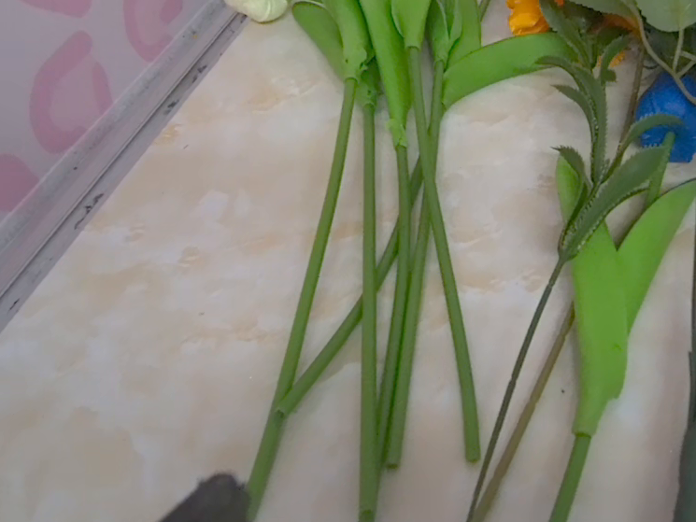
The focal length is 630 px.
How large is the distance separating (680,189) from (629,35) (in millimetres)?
80

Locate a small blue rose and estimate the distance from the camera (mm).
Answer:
(676,107), 235 mm

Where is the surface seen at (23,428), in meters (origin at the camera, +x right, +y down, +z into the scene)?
(-0.098, 0.047, 0.255)

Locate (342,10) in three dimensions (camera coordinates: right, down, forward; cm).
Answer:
(-0.3, -11.6, 31.3)

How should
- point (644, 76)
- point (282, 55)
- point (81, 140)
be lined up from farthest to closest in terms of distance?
point (81, 140), point (282, 55), point (644, 76)

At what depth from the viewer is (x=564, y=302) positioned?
0.755 feet

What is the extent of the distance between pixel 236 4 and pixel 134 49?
0.315 feet

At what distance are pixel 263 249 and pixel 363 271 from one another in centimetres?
4.7

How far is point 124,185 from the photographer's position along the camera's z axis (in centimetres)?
31.9

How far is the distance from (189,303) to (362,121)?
0.358 ft

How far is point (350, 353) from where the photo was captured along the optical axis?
0.791 ft

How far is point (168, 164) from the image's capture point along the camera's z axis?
1.055 feet

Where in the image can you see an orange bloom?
(527, 1)

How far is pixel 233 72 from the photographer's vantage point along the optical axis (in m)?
0.359

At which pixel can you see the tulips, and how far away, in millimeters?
[384,58], 297 millimeters

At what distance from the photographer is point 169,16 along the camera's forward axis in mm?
457

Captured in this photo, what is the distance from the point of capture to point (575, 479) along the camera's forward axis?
189 mm

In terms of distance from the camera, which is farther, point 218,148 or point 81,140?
point 81,140

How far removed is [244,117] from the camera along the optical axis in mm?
335

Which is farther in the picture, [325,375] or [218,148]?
[218,148]
